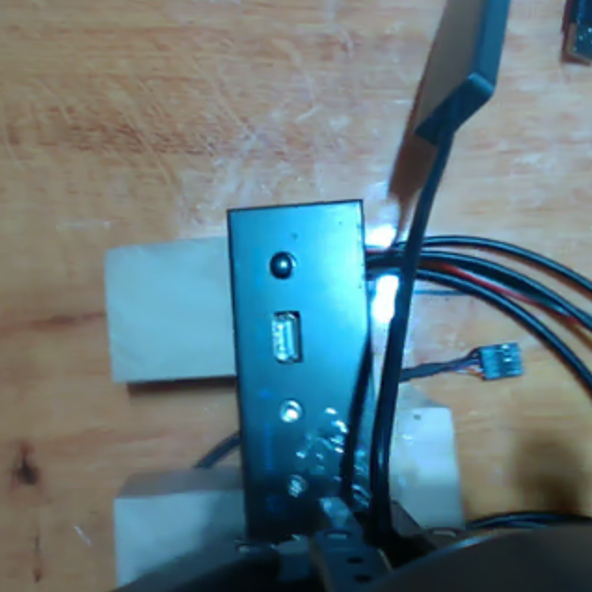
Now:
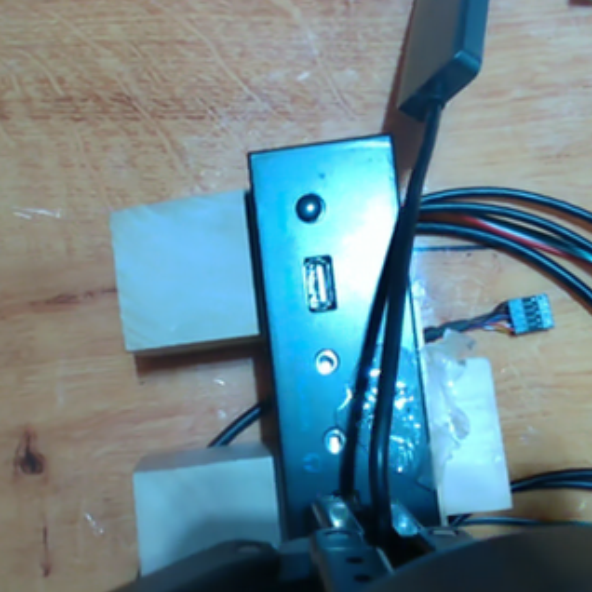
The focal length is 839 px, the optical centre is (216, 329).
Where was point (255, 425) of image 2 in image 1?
[236, 451]
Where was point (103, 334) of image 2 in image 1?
[97, 354]
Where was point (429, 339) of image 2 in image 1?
[403, 381]
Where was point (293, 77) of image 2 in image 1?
[290, 119]
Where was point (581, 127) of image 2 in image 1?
[564, 182]
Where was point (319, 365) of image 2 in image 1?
[283, 413]
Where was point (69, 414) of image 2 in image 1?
[64, 428]
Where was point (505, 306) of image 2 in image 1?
[478, 351]
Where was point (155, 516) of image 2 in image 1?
[132, 538]
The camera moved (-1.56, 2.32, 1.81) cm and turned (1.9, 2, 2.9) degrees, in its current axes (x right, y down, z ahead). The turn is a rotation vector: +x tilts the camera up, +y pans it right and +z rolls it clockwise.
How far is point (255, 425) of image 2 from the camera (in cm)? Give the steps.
In image 1: (236, 451)
Lens distortion: small
With the camera's turn undone = (236, 451) rotated by (-1.9, -2, -2.9) degrees = (214, 479)
Parallax in y = 479 - 425 = 54 px
Pixels from centre = 479 - 329 = 150 px
Depth = (focal length * move down - pixels from centre * move ahead) / parallax = (839 * 2.32 - 150 * 1.81) / 54 = (1946.48 - 271.5) / 54 = 1674.98 / 54 = 31.0 cm
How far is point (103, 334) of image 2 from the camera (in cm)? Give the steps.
In image 1: (97, 354)
Lens distortion: small
With the camera's turn undone = (97, 354) rotated by (-1.9, -2, -2.9) degrees = (69, 389)
Parallax in y = 389 - 334 = 55 px
Pixels from centre = 389 - 329 = 60 px
Depth = (focal length * move down - pixels from centre * move ahead) / parallax = (839 * 2.32 - 60 * 1.81) / 55 = (1946.48 - 108.6) / 55 = 1837.88 / 55 = 33.4 cm
